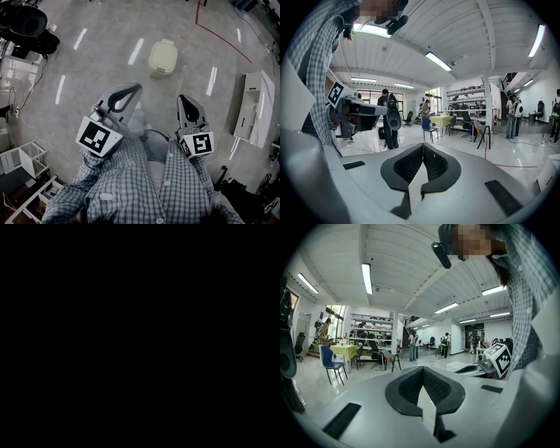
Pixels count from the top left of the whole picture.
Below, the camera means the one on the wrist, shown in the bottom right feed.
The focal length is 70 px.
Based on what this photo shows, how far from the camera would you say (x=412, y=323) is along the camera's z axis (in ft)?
21.305

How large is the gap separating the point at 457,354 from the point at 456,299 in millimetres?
3787

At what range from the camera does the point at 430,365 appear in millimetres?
2587

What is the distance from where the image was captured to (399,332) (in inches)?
211.24

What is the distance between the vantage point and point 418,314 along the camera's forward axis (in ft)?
13.425

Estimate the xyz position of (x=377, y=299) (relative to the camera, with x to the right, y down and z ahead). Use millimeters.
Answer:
(-2018, -1701, 2449)

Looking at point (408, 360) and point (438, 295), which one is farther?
point (408, 360)

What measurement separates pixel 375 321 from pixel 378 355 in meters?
1.598

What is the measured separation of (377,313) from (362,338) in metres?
5.249

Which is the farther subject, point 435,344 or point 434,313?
point 435,344

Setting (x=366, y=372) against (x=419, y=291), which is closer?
(x=366, y=372)

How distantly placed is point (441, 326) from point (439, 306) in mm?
2197

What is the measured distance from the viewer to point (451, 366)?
4.844 feet

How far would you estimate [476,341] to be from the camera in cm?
473.4

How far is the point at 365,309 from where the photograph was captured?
5199 millimetres

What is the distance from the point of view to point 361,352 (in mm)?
1751

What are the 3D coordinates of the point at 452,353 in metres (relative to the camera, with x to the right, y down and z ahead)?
(2.240, 1.205, 4.444)
